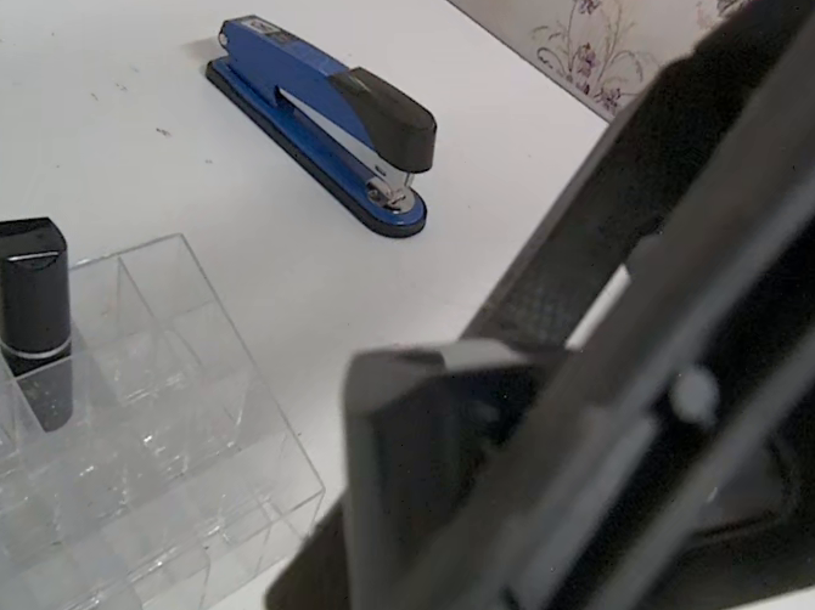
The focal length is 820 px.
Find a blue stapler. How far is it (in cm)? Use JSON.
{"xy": [358, 134], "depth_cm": 43.7}
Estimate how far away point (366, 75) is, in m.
0.440
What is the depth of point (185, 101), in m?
0.463
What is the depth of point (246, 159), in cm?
45.2
